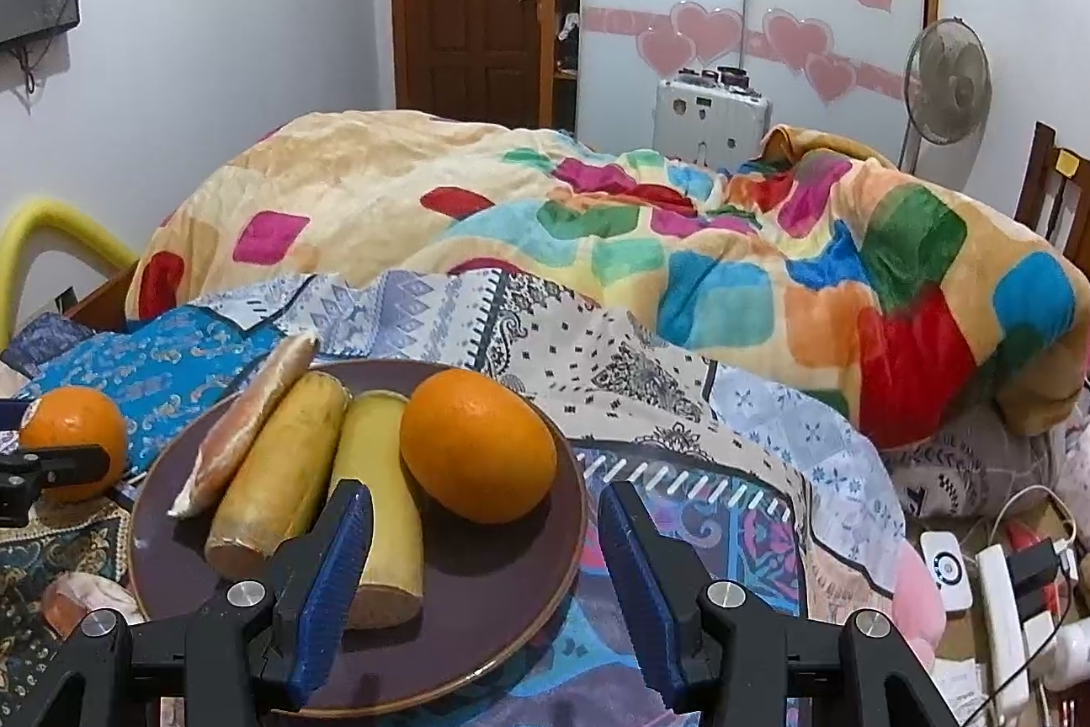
Which vertical edge of the picture, left or right, is nearest to the small orange at 68,415? Left
Is the firm orange at 480,450 the wrong answer to 'which is more to the left in this image, the firm orange at 480,450 or the small orange at 68,415?' Yes
